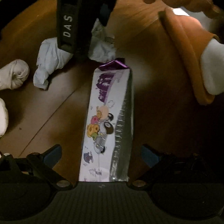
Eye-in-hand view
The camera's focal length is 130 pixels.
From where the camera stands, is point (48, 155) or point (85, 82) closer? point (48, 155)
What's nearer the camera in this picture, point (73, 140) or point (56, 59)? point (56, 59)
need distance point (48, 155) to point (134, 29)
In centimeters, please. 25.0
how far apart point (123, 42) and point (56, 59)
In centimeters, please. 12.1
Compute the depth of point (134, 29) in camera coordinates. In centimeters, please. 21.0
